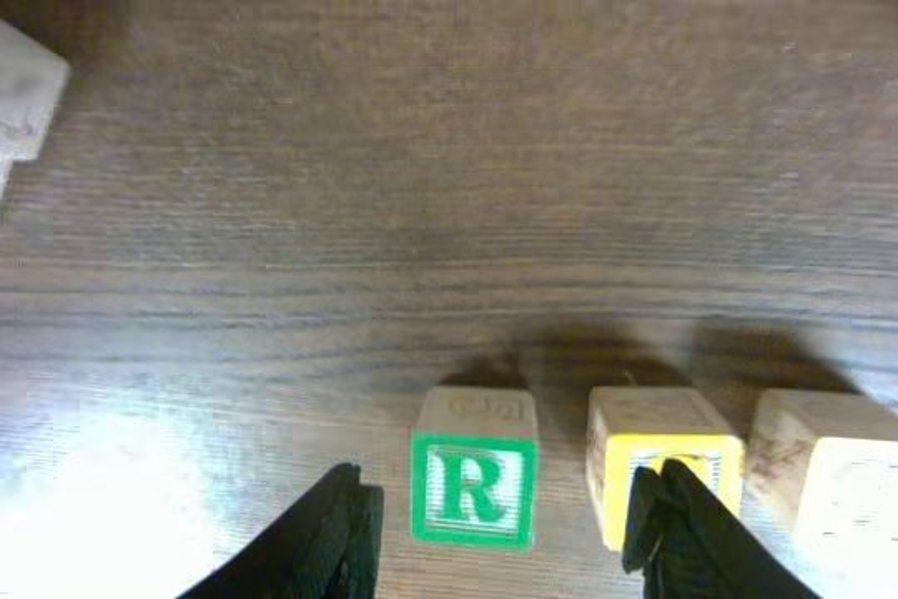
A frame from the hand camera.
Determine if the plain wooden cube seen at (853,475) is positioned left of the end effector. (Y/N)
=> N
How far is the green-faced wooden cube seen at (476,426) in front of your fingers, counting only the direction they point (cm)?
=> ~3.4cm
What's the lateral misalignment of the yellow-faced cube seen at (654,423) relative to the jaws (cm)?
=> 4.3cm to the right
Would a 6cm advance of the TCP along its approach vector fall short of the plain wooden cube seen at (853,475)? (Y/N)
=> N
